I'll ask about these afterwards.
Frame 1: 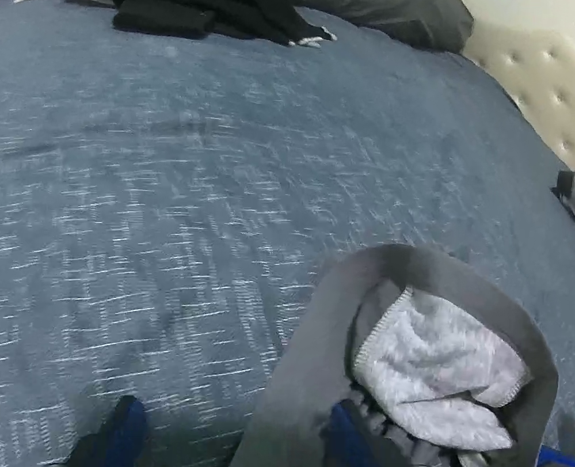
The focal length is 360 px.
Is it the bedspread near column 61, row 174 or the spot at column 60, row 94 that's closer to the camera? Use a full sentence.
Comparing the bedspread near column 61, row 174 with the spot at column 60, row 94, the nearer to the camera is the bedspread near column 61, row 174.
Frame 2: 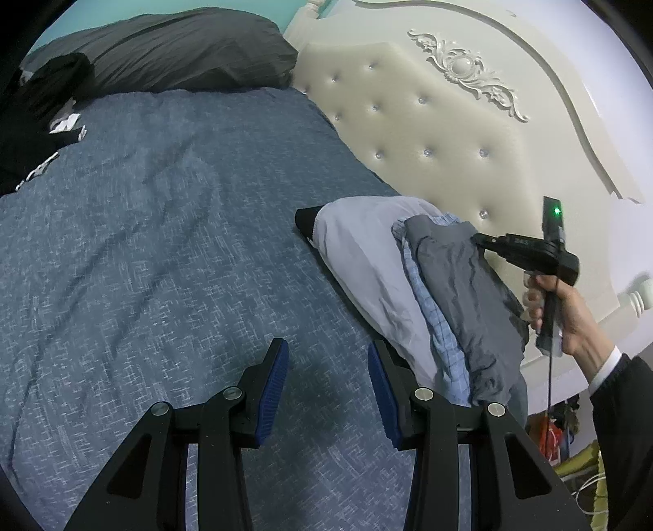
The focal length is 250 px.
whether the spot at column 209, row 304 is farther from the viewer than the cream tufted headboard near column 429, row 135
no
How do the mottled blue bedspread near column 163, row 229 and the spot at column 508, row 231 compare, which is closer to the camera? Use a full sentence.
Of the mottled blue bedspread near column 163, row 229 and the spot at column 508, row 231, the shallower in depth is the mottled blue bedspread near column 163, row 229.
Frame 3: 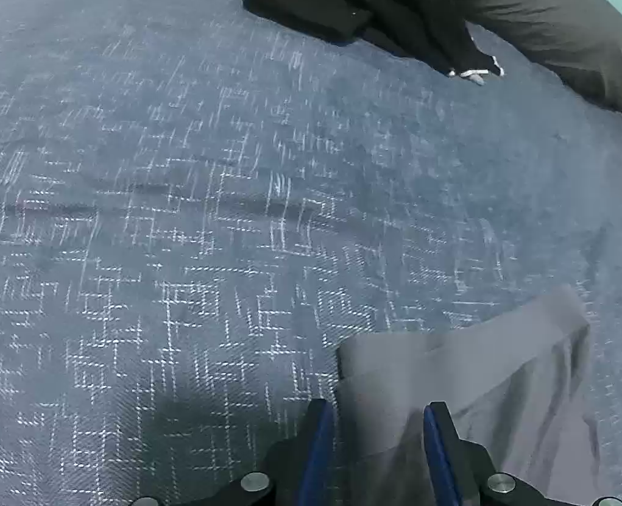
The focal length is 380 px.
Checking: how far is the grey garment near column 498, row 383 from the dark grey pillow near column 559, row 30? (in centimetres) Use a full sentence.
The actual distance between the grey garment near column 498, row 383 and the dark grey pillow near column 559, row 30 is close to 79.3 centimetres.
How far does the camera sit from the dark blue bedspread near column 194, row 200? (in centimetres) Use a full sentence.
The dark blue bedspread near column 194, row 200 sits 16.7 centimetres from the camera.
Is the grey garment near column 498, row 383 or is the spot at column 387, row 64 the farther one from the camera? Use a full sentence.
Depth comparison of the grey garment near column 498, row 383 and the spot at column 387, row 64: the farther is the spot at column 387, row 64.
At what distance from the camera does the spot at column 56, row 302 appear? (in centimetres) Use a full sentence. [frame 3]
Measured from the camera, the spot at column 56, row 302 is 12.1 centimetres away.
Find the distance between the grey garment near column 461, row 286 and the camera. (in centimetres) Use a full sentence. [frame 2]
The grey garment near column 461, row 286 is at a depth of 27.7 centimetres.
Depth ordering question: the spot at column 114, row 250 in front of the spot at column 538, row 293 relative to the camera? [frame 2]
yes
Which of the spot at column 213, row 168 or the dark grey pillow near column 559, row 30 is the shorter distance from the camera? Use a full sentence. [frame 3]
The nearer to the camera, of the spot at column 213, row 168 and the dark grey pillow near column 559, row 30, is the spot at column 213, row 168.
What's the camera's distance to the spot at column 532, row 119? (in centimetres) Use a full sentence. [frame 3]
The z-distance from the camera to the spot at column 532, row 119 is 42.1 centimetres.
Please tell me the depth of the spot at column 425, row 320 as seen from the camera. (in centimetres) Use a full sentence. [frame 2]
From where the picture was taken, the spot at column 425, row 320 is about 25.6 centimetres away.
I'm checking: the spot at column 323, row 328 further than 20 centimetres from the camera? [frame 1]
no
